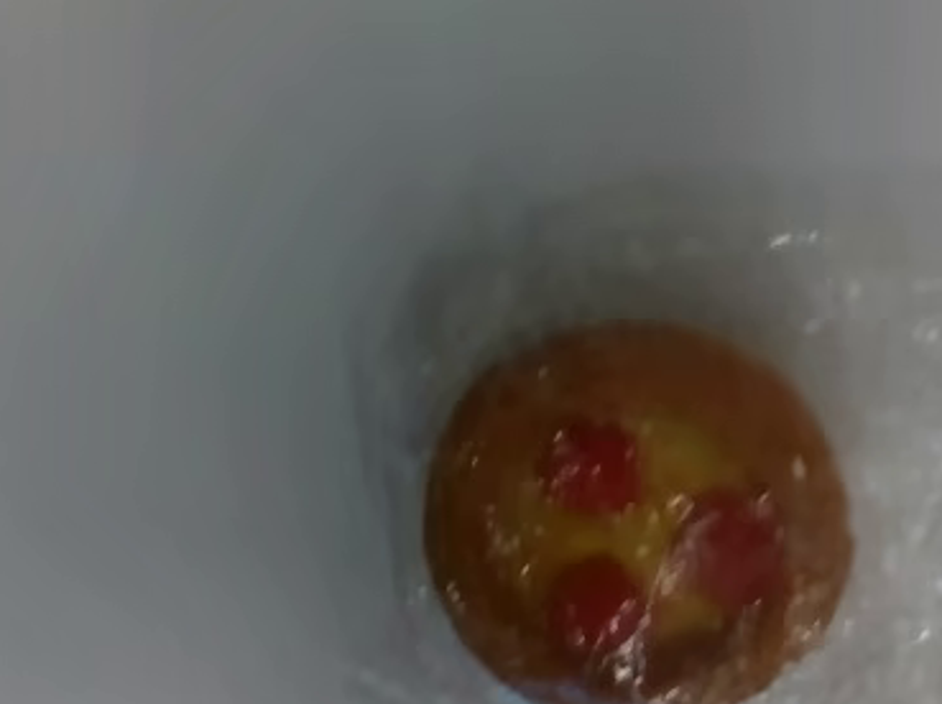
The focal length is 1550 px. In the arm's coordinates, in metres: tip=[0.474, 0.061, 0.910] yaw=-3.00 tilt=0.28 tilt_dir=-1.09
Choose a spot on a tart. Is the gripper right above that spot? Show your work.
Tart: at (639, 521)
Where the gripper would land: (568, 345)
Offset right in the image: about 0.012 m
Offset up in the image: about -0.028 m
Image right, in the arm's axes = (cos(yaw), sin(yaw)) = (cos(-3.00), sin(-3.00)) = (-0.990, -0.141)
Image up, in the arm's axes = (-sin(yaw), cos(yaw)) = (0.141, -0.990)
Move = offset right * image right + offset up * image up = 0.012 * (-0.990, -0.141) + (-0.028) * (0.141, -0.990) = (-0.016, 0.026) m
Goal = tip + move = (0.474, 0.061) + (-0.016, 0.026) = (0.458, 0.087) m
Length of the move = sqrt((-0.016)^2 + 0.026^2) = 0.031 m
Lined up (within 0.02 m)? 0.031 >= 0.02, so no
